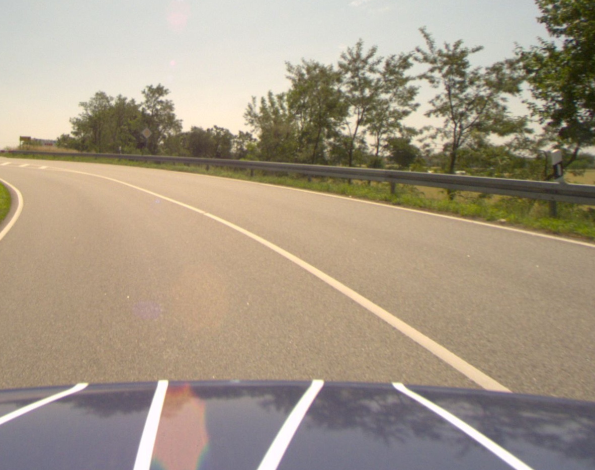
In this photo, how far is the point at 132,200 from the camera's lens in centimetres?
1284

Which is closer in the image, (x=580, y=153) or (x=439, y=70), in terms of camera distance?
(x=580, y=153)

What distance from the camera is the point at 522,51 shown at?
12331mm

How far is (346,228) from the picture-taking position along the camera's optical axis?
362 inches

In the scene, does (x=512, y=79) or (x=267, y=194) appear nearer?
(x=267, y=194)

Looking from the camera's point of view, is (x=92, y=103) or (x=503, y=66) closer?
(x=503, y=66)

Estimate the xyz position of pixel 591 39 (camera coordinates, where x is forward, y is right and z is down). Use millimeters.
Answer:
(11579, 6072, -4327)

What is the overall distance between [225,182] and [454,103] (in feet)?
31.5

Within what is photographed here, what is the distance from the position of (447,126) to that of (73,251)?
1749 centimetres

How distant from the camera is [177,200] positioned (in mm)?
12865

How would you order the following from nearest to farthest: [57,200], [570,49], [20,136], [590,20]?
[590,20] < [57,200] < [570,49] < [20,136]

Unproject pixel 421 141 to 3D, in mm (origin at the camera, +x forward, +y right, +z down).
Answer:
(19610, 4504, -3708)

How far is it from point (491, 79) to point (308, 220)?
12.5 meters

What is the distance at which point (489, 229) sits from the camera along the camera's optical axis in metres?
9.38

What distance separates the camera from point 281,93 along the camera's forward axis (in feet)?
96.4

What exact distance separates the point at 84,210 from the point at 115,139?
3240 centimetres

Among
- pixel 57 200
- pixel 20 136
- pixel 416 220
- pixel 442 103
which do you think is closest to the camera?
pixel 416 220

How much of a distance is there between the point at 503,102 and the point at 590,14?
28.9 ft

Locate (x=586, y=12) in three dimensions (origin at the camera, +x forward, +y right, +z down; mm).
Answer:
(11344, 5926, -4857)

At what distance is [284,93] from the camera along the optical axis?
29.3m

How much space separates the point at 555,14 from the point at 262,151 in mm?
19866

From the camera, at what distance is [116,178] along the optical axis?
786 inches

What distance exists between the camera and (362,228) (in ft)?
30.2
